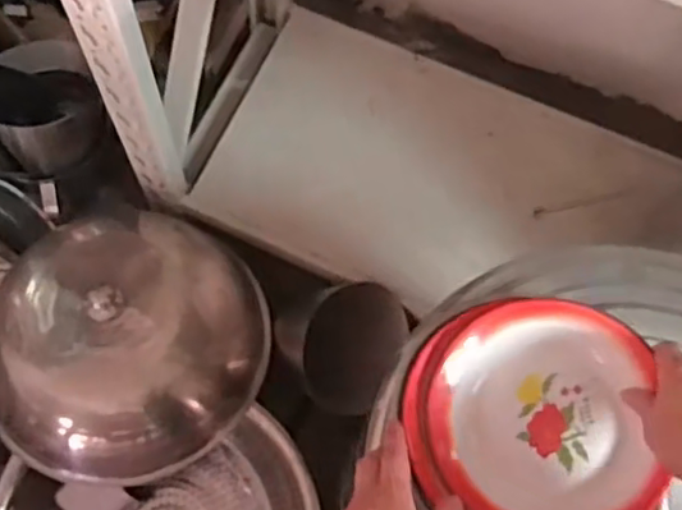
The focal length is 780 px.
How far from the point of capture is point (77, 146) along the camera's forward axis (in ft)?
5.020

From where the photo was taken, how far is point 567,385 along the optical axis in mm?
679

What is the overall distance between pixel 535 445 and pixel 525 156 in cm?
93.7

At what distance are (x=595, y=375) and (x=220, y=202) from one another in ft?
3.265

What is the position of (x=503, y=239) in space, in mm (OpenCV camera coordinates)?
(308, -30, 1524)

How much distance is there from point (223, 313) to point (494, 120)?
64.3 centimetres

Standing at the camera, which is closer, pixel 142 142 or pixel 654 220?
pixel 142 142

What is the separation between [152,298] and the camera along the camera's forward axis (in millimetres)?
1326

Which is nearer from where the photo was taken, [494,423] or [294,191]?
[494,423]

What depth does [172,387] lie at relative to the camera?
1.363 meters

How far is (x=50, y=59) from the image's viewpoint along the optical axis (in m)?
1.462

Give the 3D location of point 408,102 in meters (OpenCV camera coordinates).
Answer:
(0.133, -0.304, 1.574)

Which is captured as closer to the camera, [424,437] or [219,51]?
[424,437]

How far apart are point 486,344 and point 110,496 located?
3.055ft

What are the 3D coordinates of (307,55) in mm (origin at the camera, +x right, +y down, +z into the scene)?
(-68, -403, 1576)

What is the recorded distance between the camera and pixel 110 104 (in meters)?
1.187

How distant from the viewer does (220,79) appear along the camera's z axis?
1.628 metres

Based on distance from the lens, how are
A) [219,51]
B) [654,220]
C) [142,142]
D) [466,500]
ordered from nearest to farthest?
1. [466,500]
2. [142,142]
3. [654,220]
4. [219,51]

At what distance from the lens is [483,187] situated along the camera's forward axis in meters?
1.540

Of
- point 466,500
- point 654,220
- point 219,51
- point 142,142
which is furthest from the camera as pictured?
point 219,51

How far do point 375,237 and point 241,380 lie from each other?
39.6 cm

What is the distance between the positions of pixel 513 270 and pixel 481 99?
0.806m

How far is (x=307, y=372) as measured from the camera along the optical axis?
1.339 m
